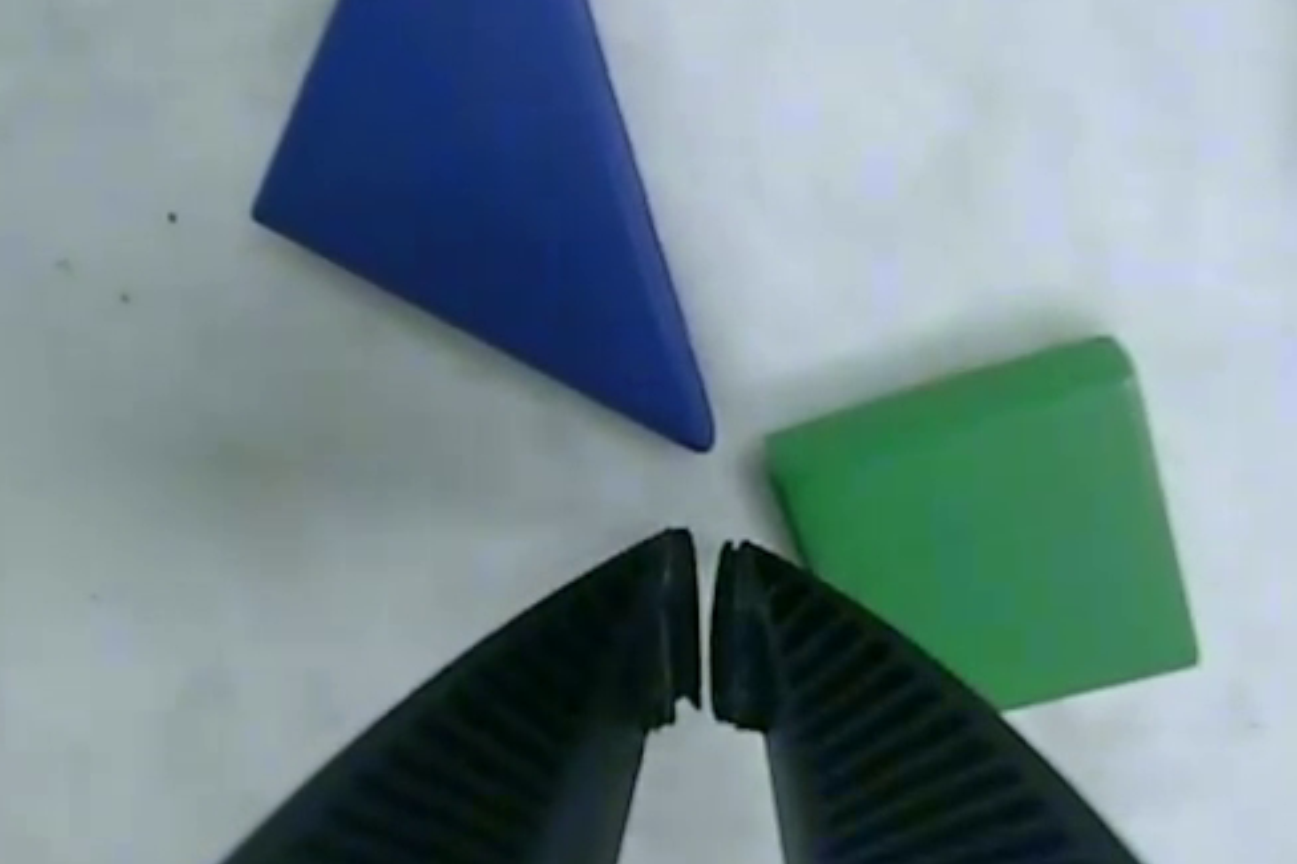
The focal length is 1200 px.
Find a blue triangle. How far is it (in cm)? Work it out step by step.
Location: (477, 147)
Edges: (254, 208), (615, 98)
Apparent span = √((615 - 254)² + (208 - 98)²) = 377 px
True span ≈ 3.4 cm
Distance = focal length × true span / apparent span = 1200 × 3.4 / 377 = 10.8 cm
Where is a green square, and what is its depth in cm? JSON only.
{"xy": [992, 527], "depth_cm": 11.6}
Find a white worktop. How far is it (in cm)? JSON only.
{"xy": [1261, 14], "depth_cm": 10.4}
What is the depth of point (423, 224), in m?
0.107
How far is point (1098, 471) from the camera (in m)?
0.113
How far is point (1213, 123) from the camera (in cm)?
10.7
